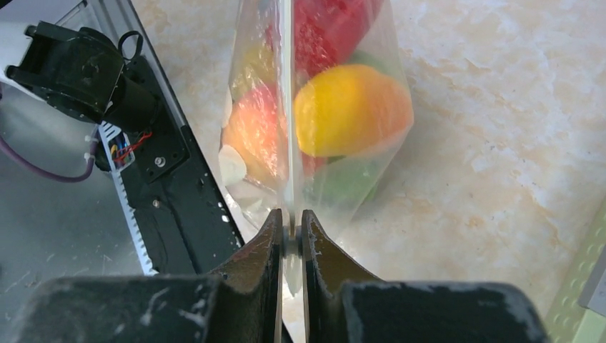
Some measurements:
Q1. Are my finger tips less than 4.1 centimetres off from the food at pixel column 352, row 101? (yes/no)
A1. no

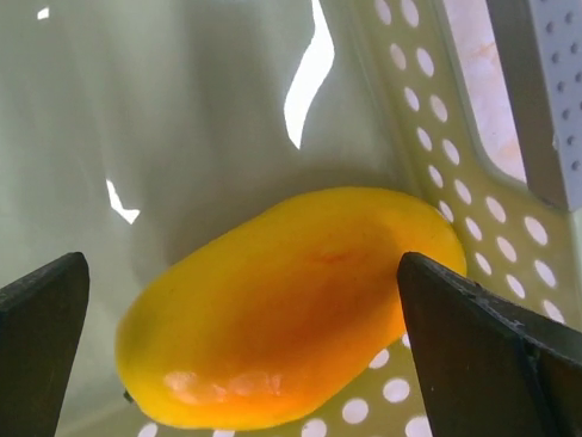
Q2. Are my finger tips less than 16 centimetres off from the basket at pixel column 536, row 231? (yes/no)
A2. yes

